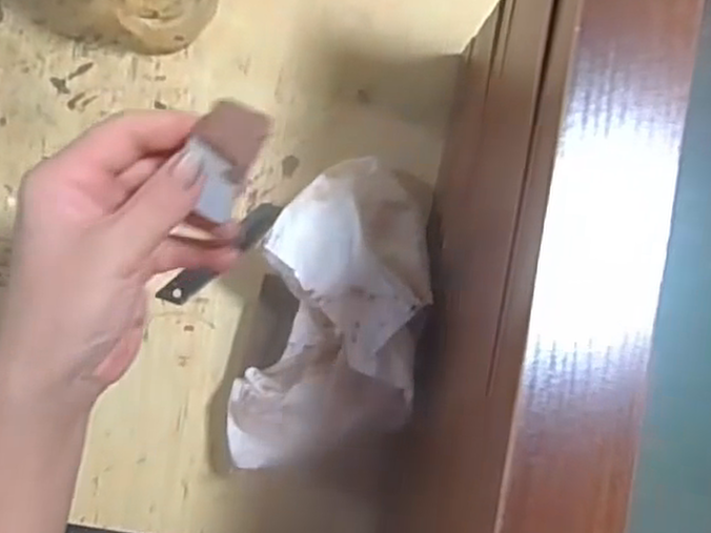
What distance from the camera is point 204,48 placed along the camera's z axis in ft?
1.767

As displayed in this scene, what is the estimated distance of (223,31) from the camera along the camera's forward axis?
0.541m

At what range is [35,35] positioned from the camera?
0.525 m

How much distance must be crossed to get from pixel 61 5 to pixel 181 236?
0.812 ft

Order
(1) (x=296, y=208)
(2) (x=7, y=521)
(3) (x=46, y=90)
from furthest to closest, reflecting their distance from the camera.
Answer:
1. (3) (x=46, y=90)
2. (1) (x=296, y=208)
3. (2) (x=7, y=521)

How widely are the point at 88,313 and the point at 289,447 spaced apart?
0.166 m

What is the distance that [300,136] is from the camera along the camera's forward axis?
542 mm

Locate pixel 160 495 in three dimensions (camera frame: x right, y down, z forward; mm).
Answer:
(-128, 150, 496)

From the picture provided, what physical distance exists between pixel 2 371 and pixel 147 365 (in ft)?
0.617

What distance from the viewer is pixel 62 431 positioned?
337mm

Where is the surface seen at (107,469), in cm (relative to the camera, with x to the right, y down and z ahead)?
(-16.1, 13.2, 49.2)

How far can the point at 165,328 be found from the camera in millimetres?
508

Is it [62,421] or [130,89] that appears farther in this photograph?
[130,89]

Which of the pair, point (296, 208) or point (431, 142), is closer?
point (296, 208)

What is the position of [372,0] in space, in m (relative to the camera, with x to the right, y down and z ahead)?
(0.011, -0.182, 0.553)

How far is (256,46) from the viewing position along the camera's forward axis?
54.2 centimetres

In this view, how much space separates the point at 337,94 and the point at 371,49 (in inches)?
1.54

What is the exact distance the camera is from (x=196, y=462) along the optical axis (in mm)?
500

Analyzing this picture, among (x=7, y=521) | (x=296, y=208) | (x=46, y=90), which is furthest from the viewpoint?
(x=46, y=90)

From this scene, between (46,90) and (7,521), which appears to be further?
(46,90)

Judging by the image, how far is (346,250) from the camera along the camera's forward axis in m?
0.446

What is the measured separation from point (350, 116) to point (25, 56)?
219 mm

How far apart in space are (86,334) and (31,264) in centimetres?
3.6
